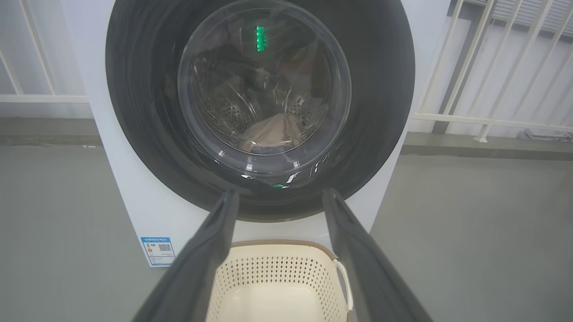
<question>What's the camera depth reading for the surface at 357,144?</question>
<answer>395 mm</answer>
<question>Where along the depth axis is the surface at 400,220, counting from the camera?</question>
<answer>778 mm</answer>
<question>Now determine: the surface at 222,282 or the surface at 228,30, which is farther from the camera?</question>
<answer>the surface at 222,282</answer>
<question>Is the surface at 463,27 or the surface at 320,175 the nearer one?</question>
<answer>the surface at 320,175</answer>
